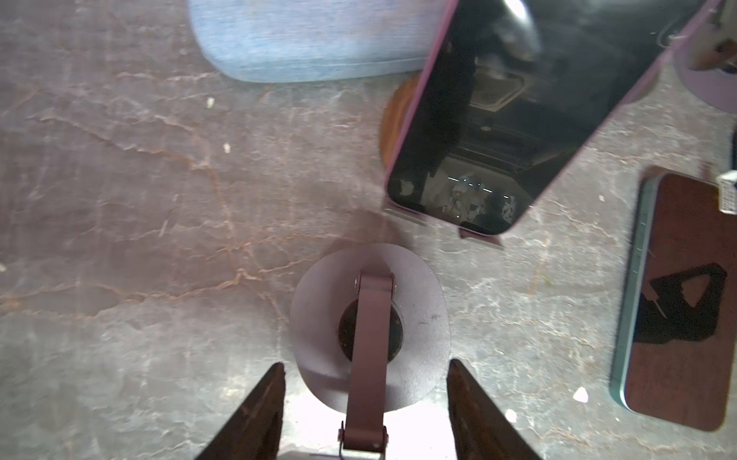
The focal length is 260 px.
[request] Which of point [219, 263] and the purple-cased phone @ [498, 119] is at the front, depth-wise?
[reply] That's the purple-cased phone @ [498, 119].
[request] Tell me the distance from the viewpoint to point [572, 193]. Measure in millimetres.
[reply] Point [572, 193] sits about 175 millimetres away.
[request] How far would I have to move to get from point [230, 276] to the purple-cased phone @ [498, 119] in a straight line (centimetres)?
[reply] It comes to 16 centimetres.
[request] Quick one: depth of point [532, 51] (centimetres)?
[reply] 9 centimetres, roughly.
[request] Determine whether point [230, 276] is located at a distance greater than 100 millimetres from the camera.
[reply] Yes
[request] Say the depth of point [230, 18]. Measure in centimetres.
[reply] Estimated at 14 centimetres.
